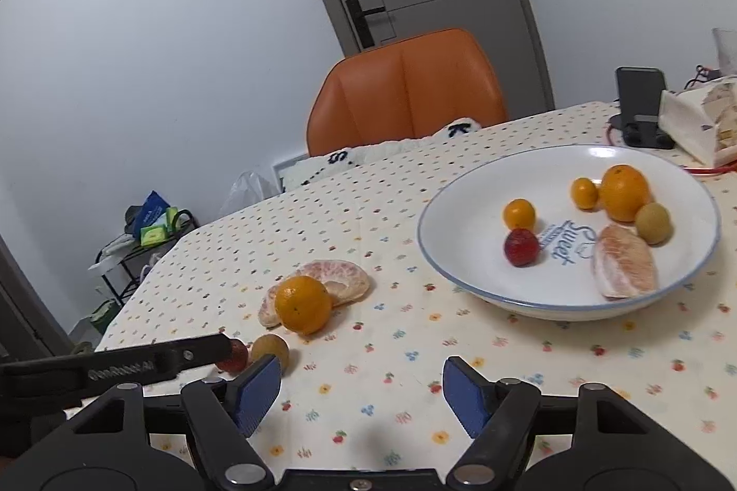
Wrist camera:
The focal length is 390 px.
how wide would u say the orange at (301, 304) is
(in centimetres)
3.7 cm
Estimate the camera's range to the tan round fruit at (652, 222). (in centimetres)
19.4 cm
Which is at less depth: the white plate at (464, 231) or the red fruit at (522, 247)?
the red fruit
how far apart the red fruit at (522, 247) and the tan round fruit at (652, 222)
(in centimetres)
9.1 cm
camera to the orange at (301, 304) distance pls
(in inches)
9.8 in
